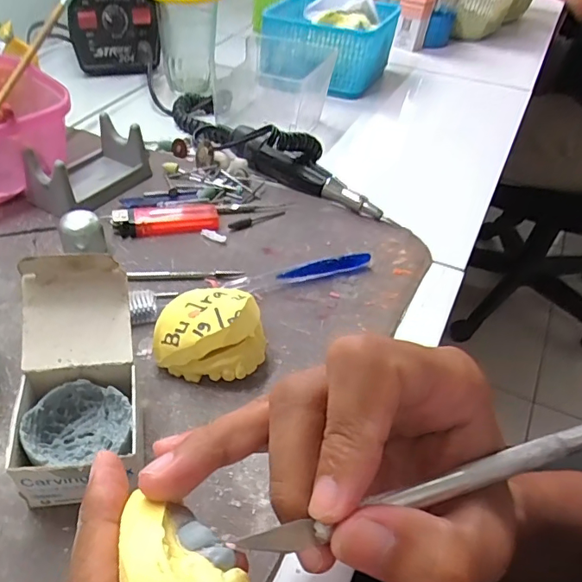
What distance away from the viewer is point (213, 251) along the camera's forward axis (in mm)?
364

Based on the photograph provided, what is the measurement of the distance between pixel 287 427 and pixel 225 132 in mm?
396

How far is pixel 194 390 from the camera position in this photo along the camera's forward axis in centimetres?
26.1

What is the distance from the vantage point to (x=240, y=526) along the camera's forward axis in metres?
0.203

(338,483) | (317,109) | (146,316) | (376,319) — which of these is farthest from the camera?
(317,109)

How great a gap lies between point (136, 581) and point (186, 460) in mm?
35

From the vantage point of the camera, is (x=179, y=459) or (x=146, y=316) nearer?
(x=179, y=459)

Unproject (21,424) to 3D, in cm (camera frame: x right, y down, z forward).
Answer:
(-12.1, 5.9, 19.4)

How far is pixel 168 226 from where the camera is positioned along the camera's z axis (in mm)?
373

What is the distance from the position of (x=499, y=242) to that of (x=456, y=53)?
0.887m

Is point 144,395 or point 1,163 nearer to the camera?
point 144,395

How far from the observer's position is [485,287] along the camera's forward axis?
5.177ft

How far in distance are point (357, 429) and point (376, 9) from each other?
0.637m

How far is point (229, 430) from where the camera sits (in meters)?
0.141

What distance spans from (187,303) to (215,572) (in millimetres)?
176

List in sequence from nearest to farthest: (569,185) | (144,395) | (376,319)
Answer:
(144,395) → (376,319) → (569,185)

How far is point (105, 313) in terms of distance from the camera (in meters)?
0.237

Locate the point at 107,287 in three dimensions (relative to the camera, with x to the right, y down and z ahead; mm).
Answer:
(-95, -1, 242)

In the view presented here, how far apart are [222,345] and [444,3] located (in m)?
0.673

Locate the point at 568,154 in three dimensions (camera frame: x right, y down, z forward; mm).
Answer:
(565, -260, 1214)

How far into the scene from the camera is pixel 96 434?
0.703 ft

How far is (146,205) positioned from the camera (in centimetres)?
38.8

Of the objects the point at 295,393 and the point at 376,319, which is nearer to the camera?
the point at 295,393
